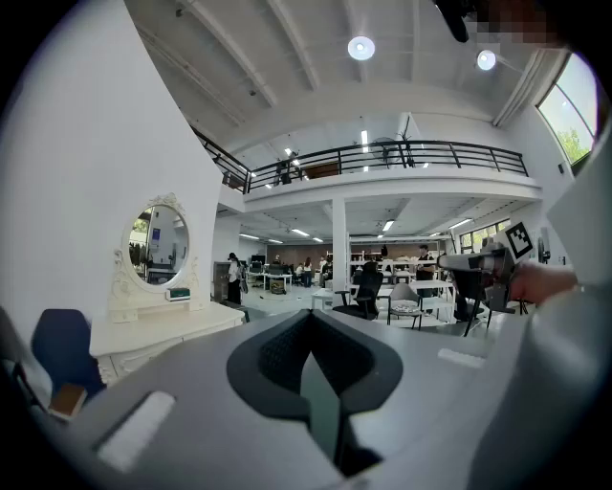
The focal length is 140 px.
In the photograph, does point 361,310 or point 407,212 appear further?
point 407,212

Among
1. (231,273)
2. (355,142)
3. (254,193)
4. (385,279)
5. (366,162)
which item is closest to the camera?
(385,279)

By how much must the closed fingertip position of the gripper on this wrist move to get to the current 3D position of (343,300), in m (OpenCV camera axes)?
(0.546, 0.832, 1.968)

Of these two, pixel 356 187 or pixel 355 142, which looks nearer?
pixel 356 187

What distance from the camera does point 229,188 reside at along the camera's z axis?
9.181 ft

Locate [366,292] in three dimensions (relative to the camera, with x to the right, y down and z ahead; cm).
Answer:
(83.9, 69.9, 189.9)

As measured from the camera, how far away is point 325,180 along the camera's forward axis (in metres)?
2.529

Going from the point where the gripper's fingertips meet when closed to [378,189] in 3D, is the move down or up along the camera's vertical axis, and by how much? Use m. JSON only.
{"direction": "up", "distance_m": 0.994}

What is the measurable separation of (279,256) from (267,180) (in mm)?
3262

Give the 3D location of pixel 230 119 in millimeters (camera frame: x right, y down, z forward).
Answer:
(-2389, -3878, 3356)

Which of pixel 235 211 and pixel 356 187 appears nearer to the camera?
pixel 356 187

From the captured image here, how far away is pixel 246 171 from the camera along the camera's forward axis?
3384mm

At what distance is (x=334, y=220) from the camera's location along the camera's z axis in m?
2.453

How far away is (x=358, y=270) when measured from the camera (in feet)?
7.907

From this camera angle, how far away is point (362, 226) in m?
4.254

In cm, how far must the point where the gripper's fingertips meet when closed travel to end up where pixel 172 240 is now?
124.4

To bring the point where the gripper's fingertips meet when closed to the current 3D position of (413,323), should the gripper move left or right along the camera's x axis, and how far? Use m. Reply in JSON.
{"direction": "right", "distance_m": 1.701}

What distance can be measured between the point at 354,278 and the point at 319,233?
10.315 feet

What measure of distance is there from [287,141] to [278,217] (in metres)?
2.795

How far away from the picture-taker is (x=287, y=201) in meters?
2.821

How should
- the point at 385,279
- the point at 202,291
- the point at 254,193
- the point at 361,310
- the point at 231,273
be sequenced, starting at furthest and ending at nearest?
the point at 231,273, the point at 254,193, the point at 385,279, the point at 361,310, the point at 202,291

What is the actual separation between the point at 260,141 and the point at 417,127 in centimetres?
410.4

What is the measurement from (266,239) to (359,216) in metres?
3.424

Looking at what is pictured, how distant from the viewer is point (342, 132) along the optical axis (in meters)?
3.790

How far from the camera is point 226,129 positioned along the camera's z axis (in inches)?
146.01

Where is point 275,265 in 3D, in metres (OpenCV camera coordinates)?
(-1.224, 0.873, 5.469)

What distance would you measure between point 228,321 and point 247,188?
3.353 m
